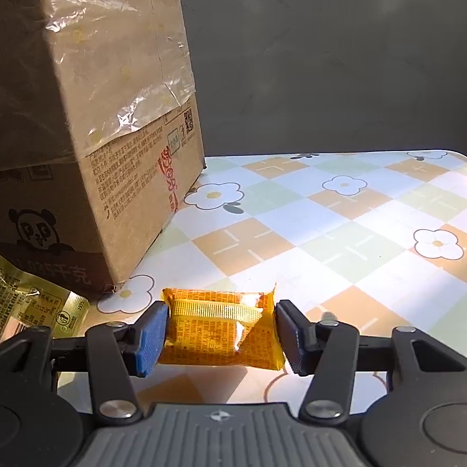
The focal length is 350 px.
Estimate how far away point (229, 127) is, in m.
1.462
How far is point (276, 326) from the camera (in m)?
0.129
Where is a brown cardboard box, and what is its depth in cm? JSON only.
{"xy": [35, 103], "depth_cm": 15.8}
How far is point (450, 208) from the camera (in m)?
0.260
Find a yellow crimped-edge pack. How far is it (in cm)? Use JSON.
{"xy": [213, 328], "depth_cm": 13.1}
